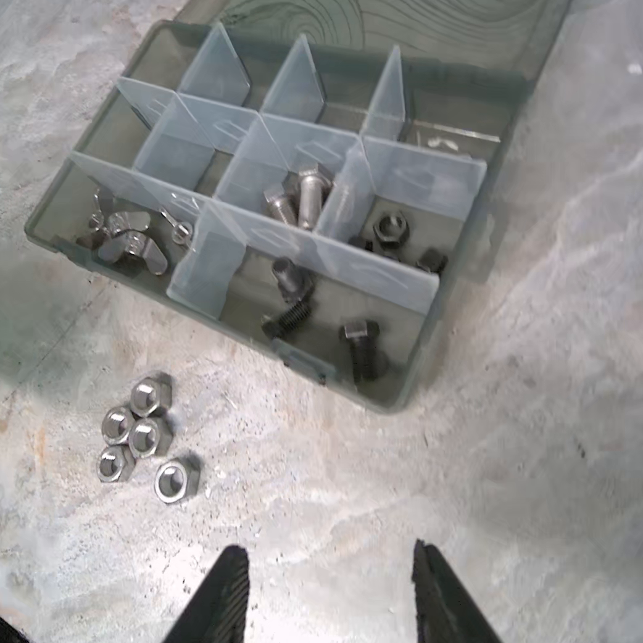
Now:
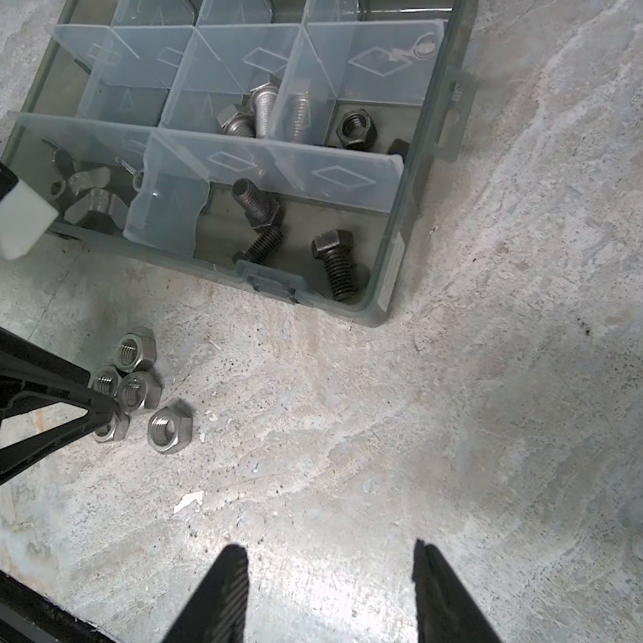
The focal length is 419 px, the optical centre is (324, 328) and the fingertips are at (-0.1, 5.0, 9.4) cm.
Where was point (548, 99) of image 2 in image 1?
[565, 234]
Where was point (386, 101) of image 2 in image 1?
[421, 207]
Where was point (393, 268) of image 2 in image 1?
[416, 369]
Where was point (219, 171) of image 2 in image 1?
[258, 241]
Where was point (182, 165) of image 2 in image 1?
[225, 230]
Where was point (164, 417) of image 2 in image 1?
[174, 467]
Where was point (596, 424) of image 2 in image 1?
[584, 543]
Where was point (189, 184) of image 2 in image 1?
[227, 245]
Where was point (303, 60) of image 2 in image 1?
[355, 167]
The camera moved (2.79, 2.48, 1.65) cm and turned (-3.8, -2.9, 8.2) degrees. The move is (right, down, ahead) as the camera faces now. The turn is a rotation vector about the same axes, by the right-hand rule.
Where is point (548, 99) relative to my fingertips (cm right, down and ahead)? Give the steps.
Match in image 1: (565, 234)
Lens distortion: small, but non-square pixels can throw off triangulation
Depth: about 22.4 cm
Right of the camera: about 11.9 cm
Down from the camera: about -11.5 cm
From the fingertips = (right, down, depth) - fingertips = (11.9, -11.5, 22.4) - (-0.1, 5.0, 9.4) = (12.0, -16.5, 13.0) cm
Between the fingers? no
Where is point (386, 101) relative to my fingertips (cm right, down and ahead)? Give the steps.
Match in image 1: (421, 207)
Lens distortion: small, but non-square pixels can throw off triangulation
Depth: about 25.1 cm
Right of the camera: about 3.7 cm
Down from the camera: about -12.7 cm
From the fingertips = (right, down, depth) - fingertips = (3.7, -12.7, 25.1) - (-0.1, 5.0, 9.4) = (3.8, -17.7, 15.7) cm
Between the fingers? no
